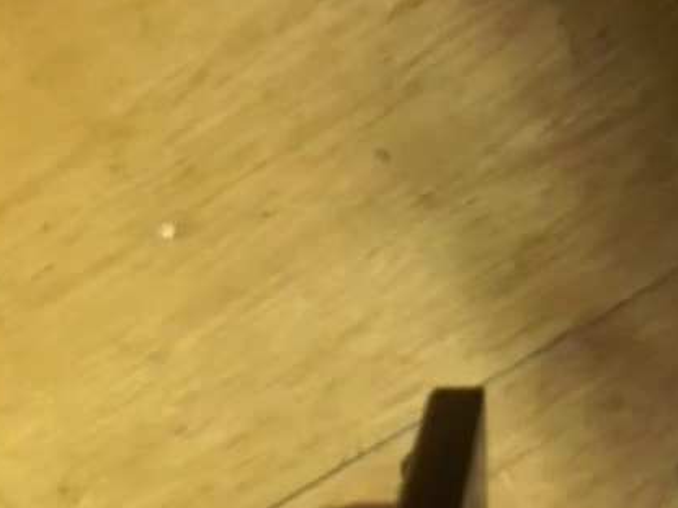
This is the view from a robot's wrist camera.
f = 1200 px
Estimate depth: the surface at column 51, row 180. About 237 mm
what depth is the surface at column 170, row 154 at About 227 mm
What distance is the surface at column 521, row 4 from the camera at? About 198 mm
The surface at column 332, row 23 vs the surface at column 136, row 407: is the first one farther from the camera? True or false? False
Any idea how far the surface at column 121, row 265 is from the surface at column 521, row 4? About 91 mm
How far off is the surface at column 170, row 154 from the surface at column 500, row 169? About 61 mm
Compute the depth of the surface at column 500, row 169 in camera coordinates. About 206 mm
